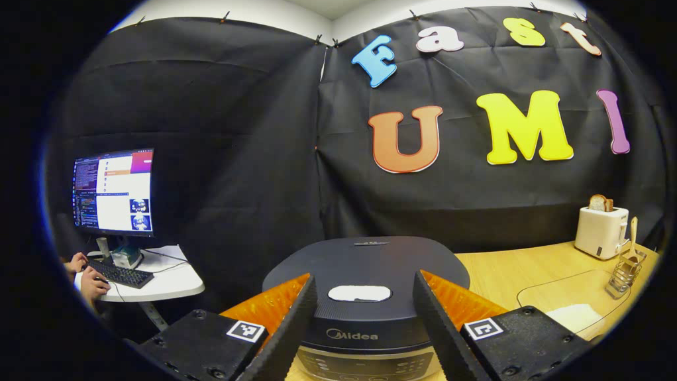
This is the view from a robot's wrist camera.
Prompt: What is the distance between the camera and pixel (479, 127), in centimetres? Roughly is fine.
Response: 56

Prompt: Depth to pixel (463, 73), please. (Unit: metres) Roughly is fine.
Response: 0.56

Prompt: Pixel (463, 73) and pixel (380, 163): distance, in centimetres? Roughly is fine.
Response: 53

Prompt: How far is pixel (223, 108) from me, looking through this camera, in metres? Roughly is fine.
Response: 0.71

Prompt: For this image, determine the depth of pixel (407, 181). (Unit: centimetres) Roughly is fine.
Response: 72

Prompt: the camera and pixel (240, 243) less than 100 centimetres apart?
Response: Yes.

